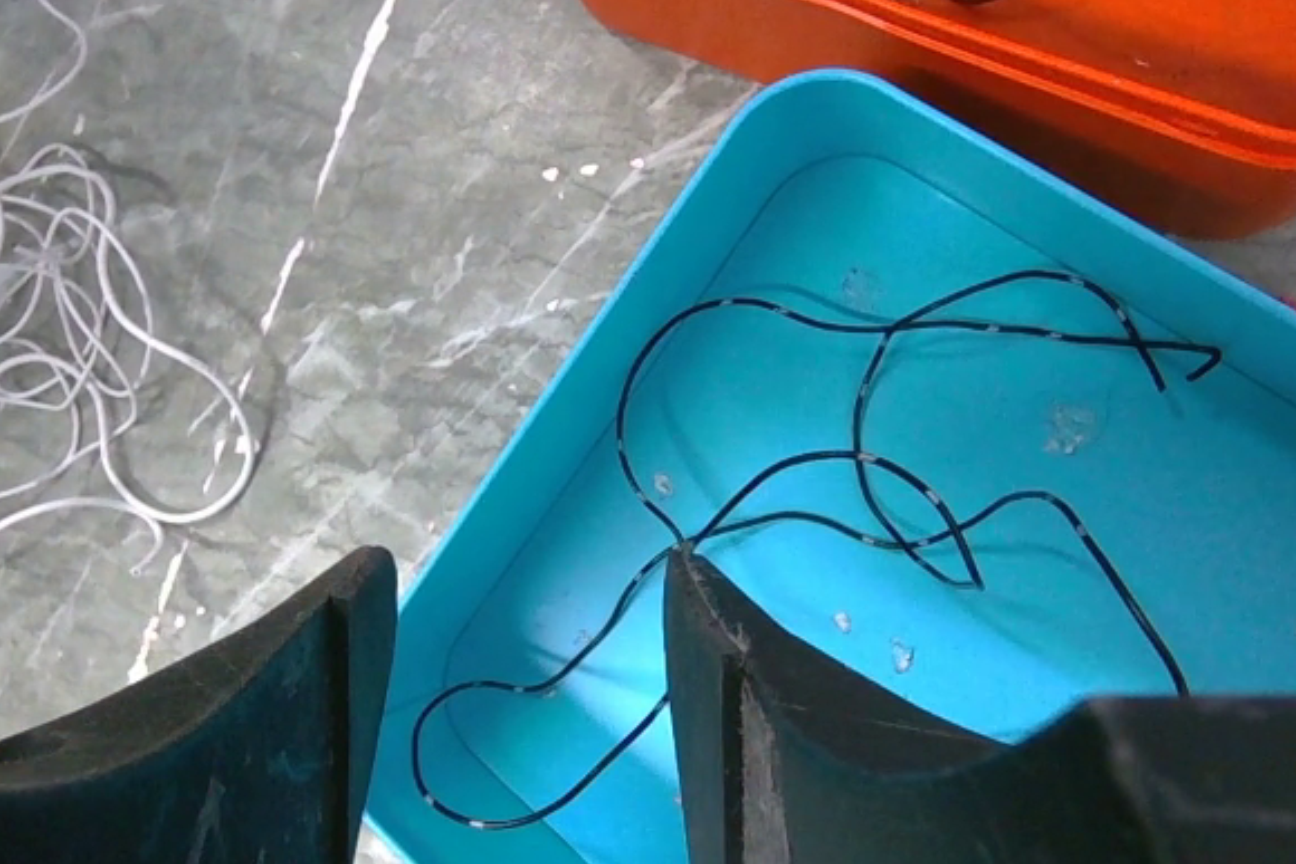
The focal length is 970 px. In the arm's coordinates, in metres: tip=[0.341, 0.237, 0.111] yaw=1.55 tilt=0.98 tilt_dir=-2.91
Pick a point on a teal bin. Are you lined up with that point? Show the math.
Teal bin: at (1274, 485)
Going straight down, the gripper lands at: (687, 552)
Error right in the picture ≈ 0.125 m
Error up in the picture ≈ 0.015 m
Picture right, in the arm's axes = (cos(yaw), sin(yaw)) = (cos(1.55), sin(1.55)) = (0.021, 1.000)
Picture up, in the arm's axes = (-sin(yaw), cos(yaw)) = (-1.000, 0.021)
Move = error right × picture right + error up × picture up = 0.125 × (0.021, 1.000) + 0.015 × (-1.000, 0.021) = (-0.012, 0.125) m
Goal = tip + move = (0.341, 0.237) + (-0.012, 0.125) = (0.329, 0.362) m
Distance to move = √((-0.012)² + 0.125²) = 0.126 m
Lined up (within 0.02 m)? 0.126 ≥ 0.02, so no
